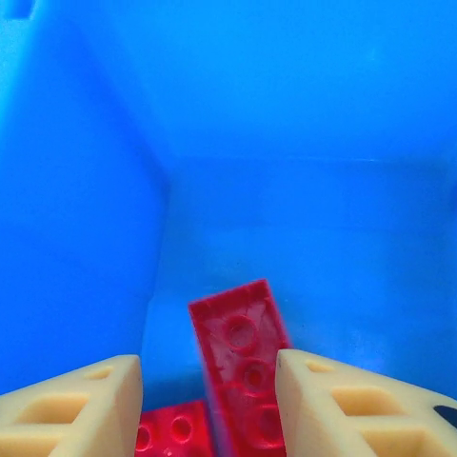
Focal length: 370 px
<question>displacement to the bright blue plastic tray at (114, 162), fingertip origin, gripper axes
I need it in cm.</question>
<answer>3.1cm left; 3.9cm up; 5.3cm forward.</answer>
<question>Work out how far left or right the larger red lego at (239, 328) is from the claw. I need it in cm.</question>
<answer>1.2cm right.</answer>
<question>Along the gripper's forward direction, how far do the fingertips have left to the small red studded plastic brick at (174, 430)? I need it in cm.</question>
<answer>1.5cm.</answer>
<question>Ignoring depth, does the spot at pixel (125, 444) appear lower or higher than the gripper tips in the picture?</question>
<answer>Lower.</answer>
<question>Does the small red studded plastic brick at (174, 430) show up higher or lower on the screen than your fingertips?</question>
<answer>Lower.</answer>
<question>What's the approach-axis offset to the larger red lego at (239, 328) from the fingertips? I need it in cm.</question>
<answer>3.6cm.</answer>
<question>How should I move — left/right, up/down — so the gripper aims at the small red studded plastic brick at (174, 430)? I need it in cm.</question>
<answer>1.1cm left; 4.4cm down.</answer>
